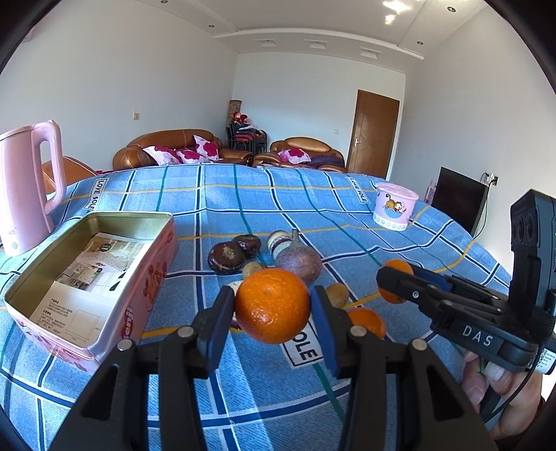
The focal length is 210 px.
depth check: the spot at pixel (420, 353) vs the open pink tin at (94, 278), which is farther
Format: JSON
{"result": "open pink tin at (94, 278)"}
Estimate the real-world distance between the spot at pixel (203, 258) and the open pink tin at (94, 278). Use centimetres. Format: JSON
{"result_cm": 14.3}
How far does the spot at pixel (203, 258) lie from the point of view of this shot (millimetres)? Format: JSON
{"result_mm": 248}
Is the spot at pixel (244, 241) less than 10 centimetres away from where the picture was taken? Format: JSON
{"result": false}
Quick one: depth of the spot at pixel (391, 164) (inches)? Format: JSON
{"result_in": 144.8}
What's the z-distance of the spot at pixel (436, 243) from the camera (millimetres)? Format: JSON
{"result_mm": 347}
